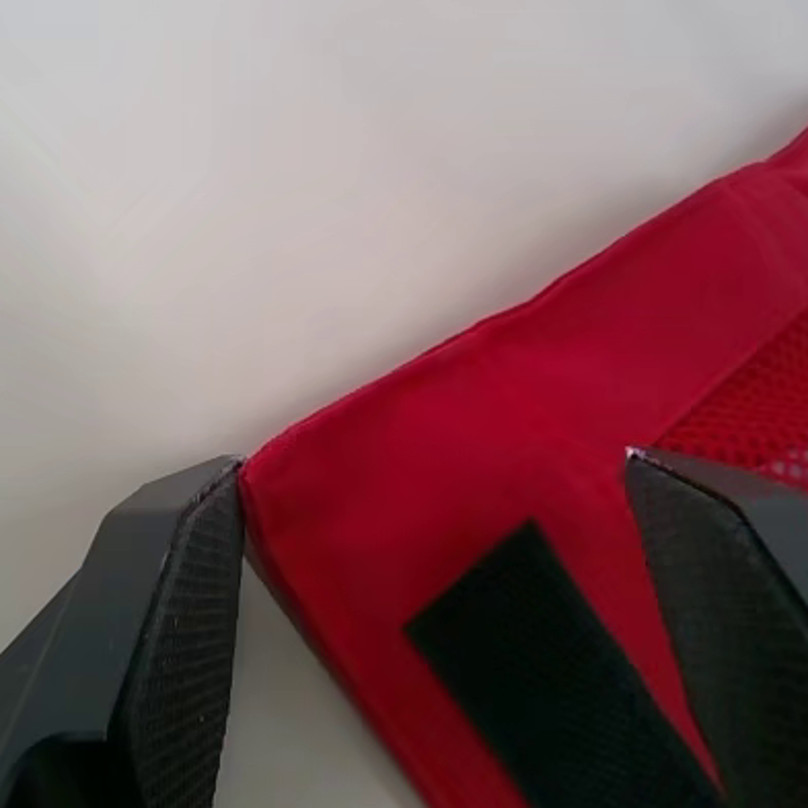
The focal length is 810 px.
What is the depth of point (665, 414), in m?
0.133
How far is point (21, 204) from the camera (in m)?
0.107
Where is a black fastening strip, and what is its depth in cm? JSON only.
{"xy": [566, 732], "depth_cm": 10.1}
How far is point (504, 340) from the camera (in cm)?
12.8
